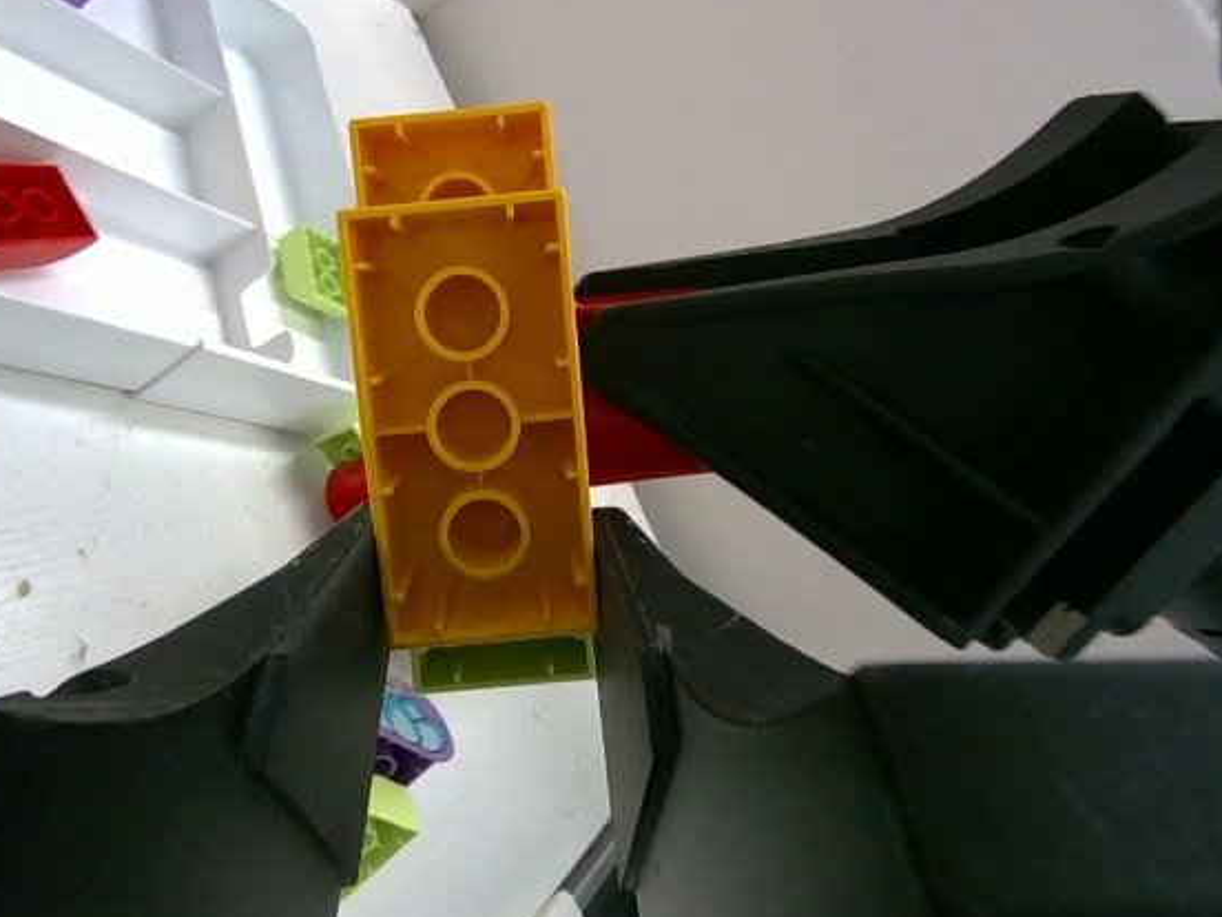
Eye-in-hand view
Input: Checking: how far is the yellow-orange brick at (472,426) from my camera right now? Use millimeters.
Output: 127 mm
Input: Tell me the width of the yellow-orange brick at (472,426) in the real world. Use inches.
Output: 1.3 in
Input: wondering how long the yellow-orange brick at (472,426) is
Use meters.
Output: 0.063 m
